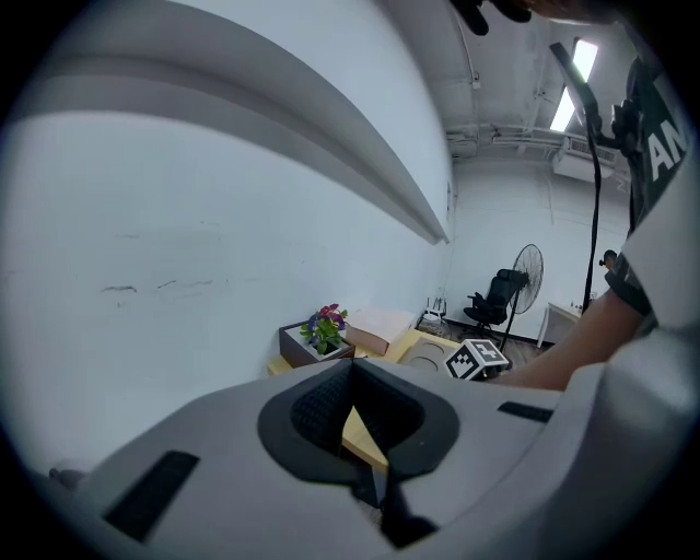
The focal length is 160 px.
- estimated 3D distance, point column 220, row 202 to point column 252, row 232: 10.0 cm
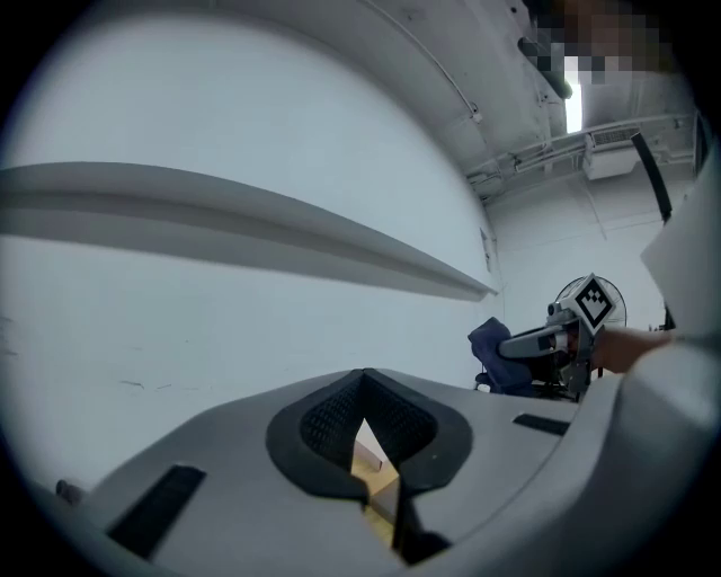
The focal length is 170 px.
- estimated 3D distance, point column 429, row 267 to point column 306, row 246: 71.9 cm
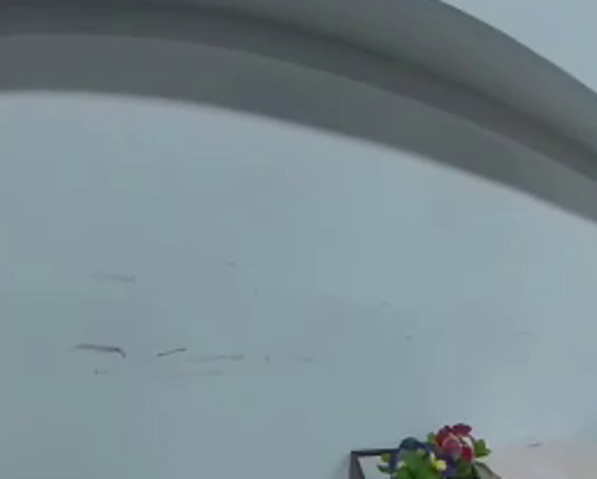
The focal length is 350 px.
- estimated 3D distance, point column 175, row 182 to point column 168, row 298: 15.5 cm
